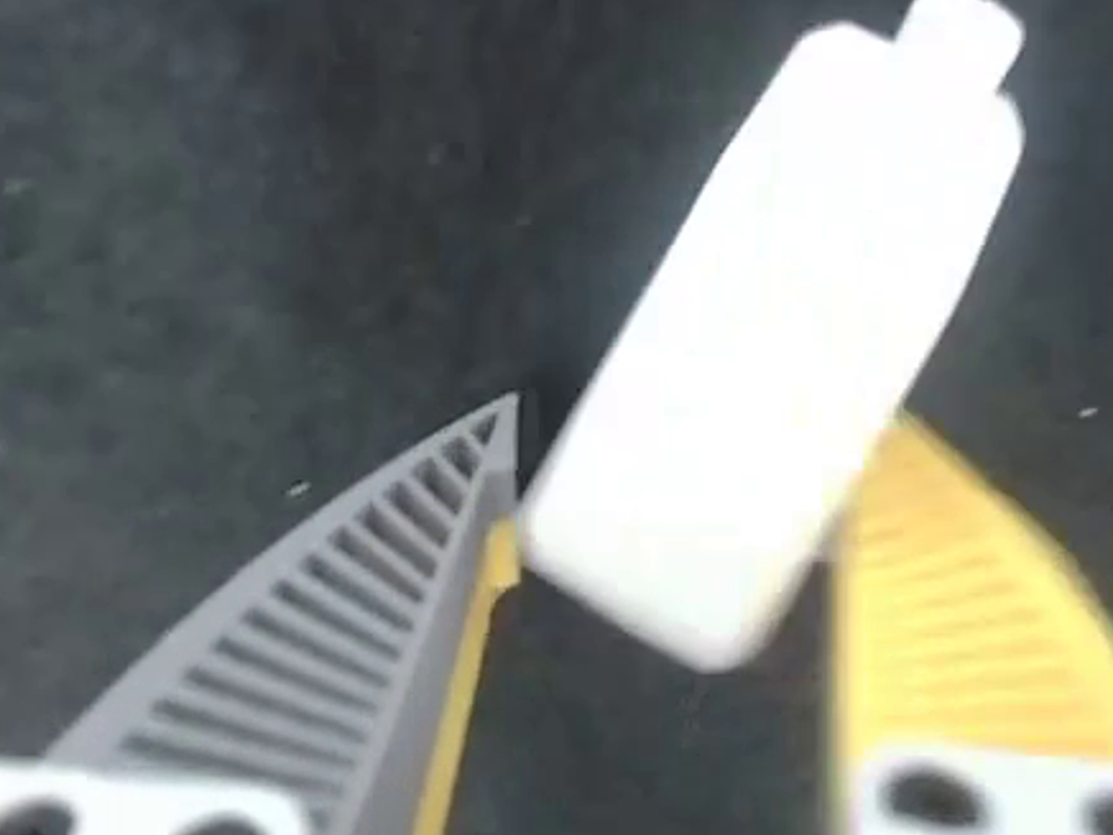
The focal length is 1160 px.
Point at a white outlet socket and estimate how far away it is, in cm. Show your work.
Position in the image: (787, 330)
Edges: (675, 238), (914, 376)
Span in the image = sqrt((914 - 675)^2 + (376 - 238)^2) = 276 px
Real span: about 2.3 cm
Distance from the camera = focal length * real span / span in the image = 1160 * 2.3 / 276 = 9.7 cm
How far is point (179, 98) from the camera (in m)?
0.114
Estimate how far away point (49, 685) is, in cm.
13.2
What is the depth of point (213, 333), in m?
0.120
